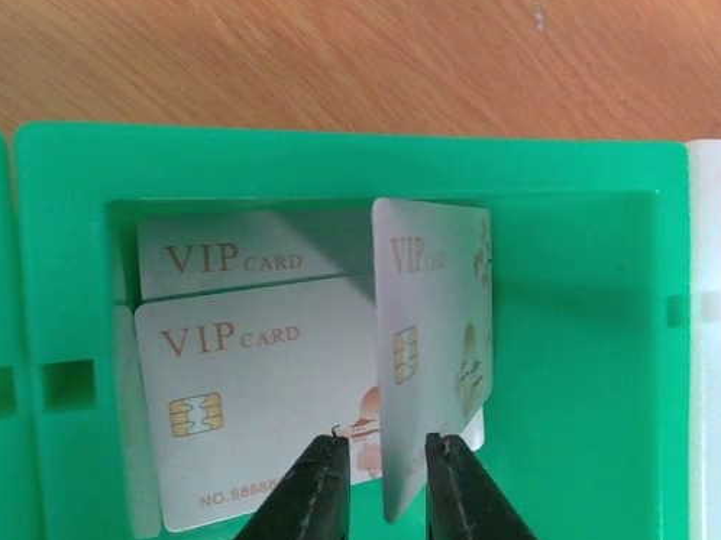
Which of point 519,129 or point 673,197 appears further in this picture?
point 519,129

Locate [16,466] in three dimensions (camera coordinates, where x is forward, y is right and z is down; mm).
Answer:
(76, -45, 26)

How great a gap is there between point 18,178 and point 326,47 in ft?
0.37

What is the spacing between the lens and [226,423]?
136 mm

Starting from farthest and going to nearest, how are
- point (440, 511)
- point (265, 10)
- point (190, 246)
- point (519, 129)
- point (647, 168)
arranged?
point (519, 129) > point (265, 10) > point (190, 246) > point (647, 168) > point (440, 511)

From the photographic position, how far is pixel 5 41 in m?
0.14

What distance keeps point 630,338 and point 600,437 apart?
0.03m

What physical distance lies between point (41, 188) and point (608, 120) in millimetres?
188

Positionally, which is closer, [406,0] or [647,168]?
[647,168]

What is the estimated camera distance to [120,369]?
8.5 cm

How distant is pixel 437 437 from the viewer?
9.1cm

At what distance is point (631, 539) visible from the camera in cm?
12.3

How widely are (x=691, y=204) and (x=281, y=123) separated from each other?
0.354ft

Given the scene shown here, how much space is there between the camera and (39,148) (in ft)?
0.24

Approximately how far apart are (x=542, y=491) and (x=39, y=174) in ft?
0.46

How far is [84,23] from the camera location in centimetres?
14.6

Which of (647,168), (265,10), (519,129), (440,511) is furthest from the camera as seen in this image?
(519,129)

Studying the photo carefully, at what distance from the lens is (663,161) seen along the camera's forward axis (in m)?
0.11

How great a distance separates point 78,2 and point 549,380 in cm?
15.5

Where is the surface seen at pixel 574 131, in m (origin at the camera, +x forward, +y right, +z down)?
(0.197, 0.076, -0.049)

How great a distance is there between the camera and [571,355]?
0.452 feet

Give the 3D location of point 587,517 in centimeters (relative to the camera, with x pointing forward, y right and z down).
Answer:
(13.6, 5.6, 6.1)
